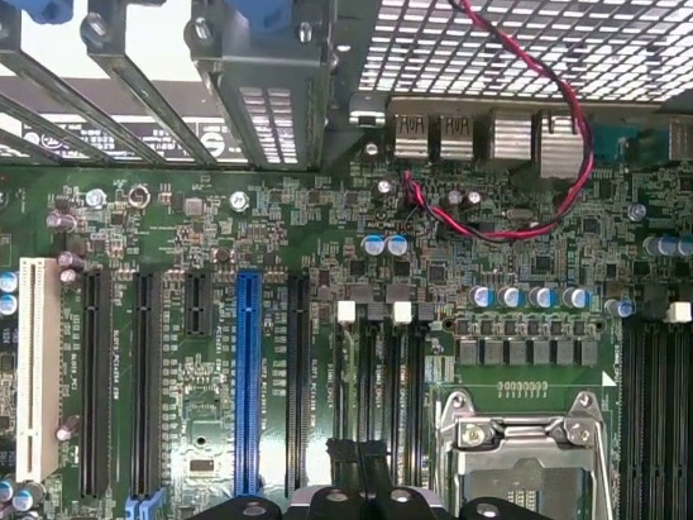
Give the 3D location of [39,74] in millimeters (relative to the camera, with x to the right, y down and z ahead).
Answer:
(-69, -42, 111)

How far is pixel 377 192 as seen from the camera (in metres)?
0.210

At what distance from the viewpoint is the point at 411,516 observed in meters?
0.091

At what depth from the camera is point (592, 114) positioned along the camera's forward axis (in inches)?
7.49

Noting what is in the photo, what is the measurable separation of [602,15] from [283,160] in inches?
4.40

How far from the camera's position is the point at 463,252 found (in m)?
0.214

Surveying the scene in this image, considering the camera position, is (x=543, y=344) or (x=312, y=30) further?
(x=543, y=344)

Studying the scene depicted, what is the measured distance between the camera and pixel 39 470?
185 mm

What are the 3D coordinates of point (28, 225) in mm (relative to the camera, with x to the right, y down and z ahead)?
(-131, -14, 200)

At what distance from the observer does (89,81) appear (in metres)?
0.117

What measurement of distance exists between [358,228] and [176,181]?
78mm

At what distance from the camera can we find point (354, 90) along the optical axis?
0.174 meters

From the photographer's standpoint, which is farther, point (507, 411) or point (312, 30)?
point (507, 411)

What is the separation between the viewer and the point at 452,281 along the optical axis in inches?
8.39

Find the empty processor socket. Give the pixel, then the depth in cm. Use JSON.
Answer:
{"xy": [520, 447], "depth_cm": 20.6}

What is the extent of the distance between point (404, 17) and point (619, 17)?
52 mm

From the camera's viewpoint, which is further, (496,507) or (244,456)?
(244,456)

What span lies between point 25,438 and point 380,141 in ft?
0.598
